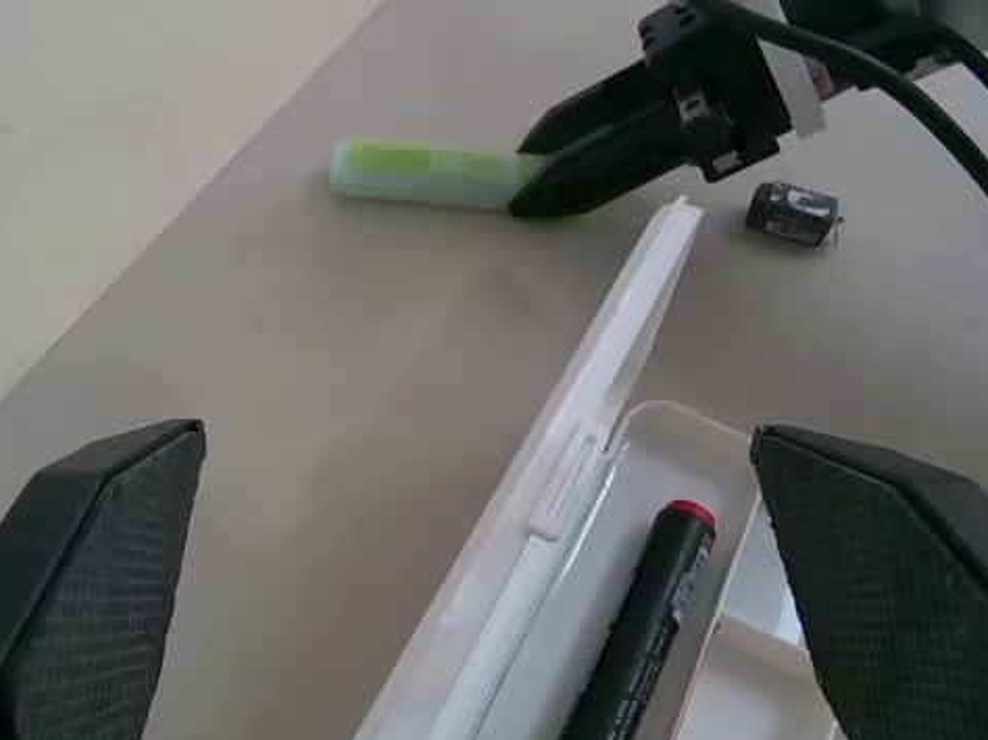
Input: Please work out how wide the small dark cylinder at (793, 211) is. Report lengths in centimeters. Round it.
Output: That'd be about 2 cm.
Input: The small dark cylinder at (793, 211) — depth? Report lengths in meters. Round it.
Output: About 0.31 m.
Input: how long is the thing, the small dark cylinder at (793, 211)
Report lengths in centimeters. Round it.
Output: It measures roughly 3 cm.
